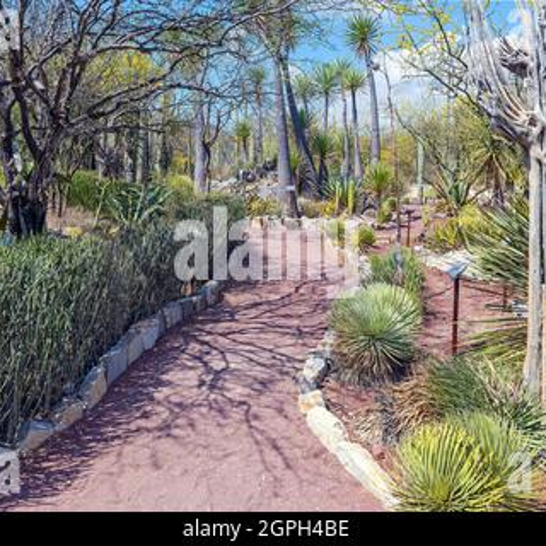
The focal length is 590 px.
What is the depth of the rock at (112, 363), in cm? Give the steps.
Endpoints: (120, 341), (108, 385)
Physical size ≈ 36.3 cm
Apparent size = sqrt((120 - 108)^2 + (385 - 341)^2) = 46 px
Depth = focal length * physical size / apparent size = 590 * 36.3 / 46 = 465.6 cm
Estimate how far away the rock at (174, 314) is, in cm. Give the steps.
Endpoints: (171, 302), (171, 327)
Physical size ≈ 27.5 cm
Apparent size = 327 - 302 = 25 px
Depth = focal length * physical size / apparent size = 590 * 27.5 / 25 = 649.0 cm
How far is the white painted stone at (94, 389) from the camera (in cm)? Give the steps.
Endpoints: (105, 370), (82, 401)
Physical size ≈ 27.7 cm
Apparent size = sqrt((105 - 82)^2 + (401 - 370)^2) = 39 px
Depth = focal length * physical size / apparent size = 590 * 27.7 / 39 = 419.1 cm
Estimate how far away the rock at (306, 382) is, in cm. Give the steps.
Endpoints: (300, 370), (307, 392)
Physical size ≈ 17.8 cm
Apparent size = sqrt((307 - 300)^2 + (392 - 370)^2) = 23 px
Depth = focal length * physical size / apparent size = 590 * 17.8 / 23 = 456.6 cm
